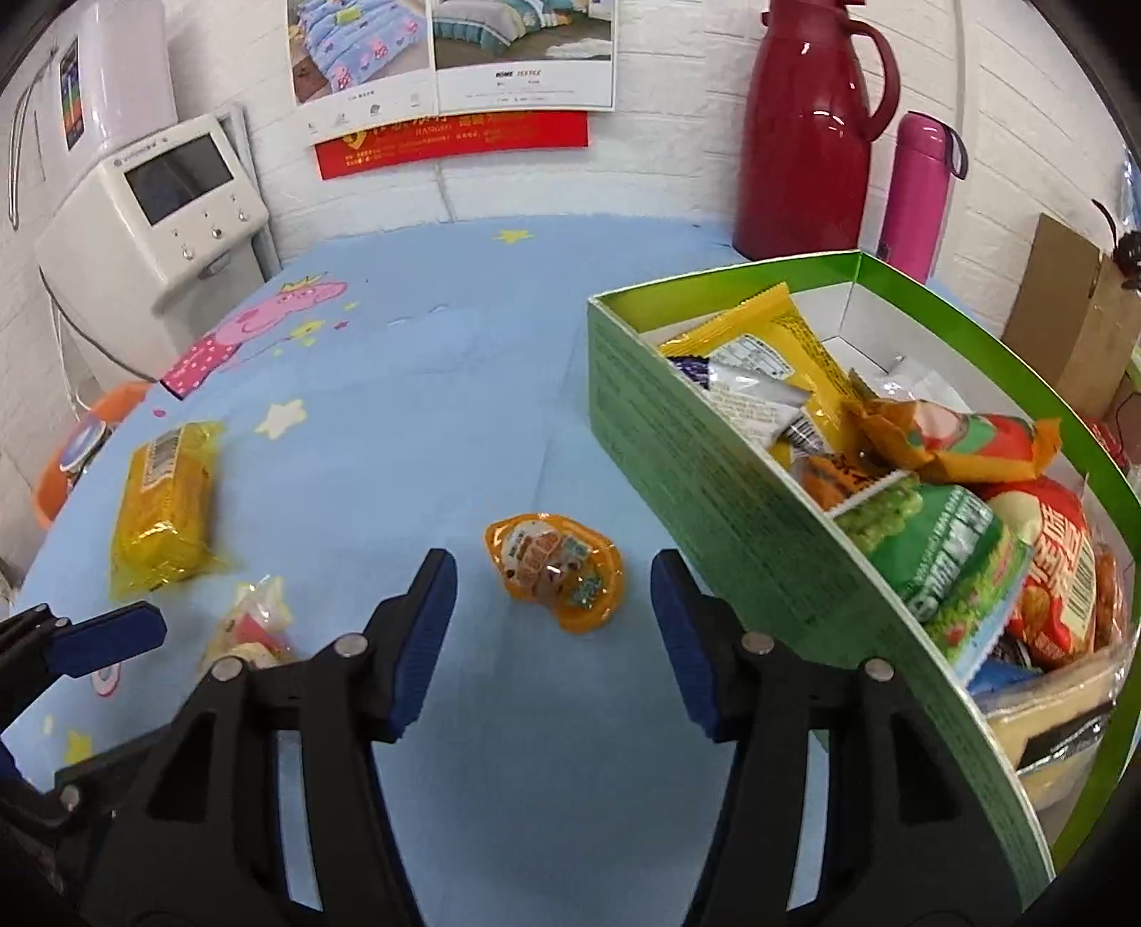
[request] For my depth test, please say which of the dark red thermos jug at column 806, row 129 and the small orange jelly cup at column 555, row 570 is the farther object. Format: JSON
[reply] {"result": "dark red thermos jug"}
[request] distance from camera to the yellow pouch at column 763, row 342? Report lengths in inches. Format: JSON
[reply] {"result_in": 6.7}
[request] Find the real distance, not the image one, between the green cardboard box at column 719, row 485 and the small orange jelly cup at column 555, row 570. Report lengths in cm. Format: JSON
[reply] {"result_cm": 5.5}
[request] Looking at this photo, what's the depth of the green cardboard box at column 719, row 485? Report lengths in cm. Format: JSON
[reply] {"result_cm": 11.5}
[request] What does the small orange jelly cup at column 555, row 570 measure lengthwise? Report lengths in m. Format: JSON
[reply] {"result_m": 0.051}
